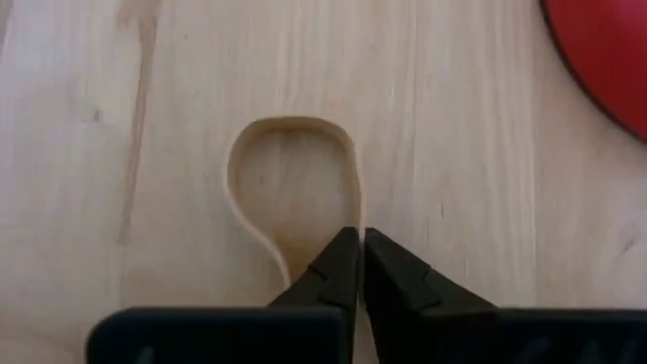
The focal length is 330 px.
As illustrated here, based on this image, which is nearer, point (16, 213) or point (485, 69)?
point (16, 213)

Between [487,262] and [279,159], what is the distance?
81 mm

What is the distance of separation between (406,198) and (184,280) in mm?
78

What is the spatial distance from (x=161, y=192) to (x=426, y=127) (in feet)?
0.306

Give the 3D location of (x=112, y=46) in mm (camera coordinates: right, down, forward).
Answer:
(-72, -47, 111)

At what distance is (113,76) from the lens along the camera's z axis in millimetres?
110

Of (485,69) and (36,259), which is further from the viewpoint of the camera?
(485,69)

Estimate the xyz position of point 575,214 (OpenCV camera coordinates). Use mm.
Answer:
(92, 11, 119)

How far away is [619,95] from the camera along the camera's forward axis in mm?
114

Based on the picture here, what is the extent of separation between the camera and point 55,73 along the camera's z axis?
108 mm

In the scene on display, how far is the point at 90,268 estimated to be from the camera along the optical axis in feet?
0.334

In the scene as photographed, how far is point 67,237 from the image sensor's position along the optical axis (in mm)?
102

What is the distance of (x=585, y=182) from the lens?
0.399 feet

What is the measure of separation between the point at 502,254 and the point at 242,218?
91 mm

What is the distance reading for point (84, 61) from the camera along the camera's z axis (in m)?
0.109

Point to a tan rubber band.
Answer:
(288,187)

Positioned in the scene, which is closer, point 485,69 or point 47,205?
point 47,205

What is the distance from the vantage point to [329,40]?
11.8 centimetres
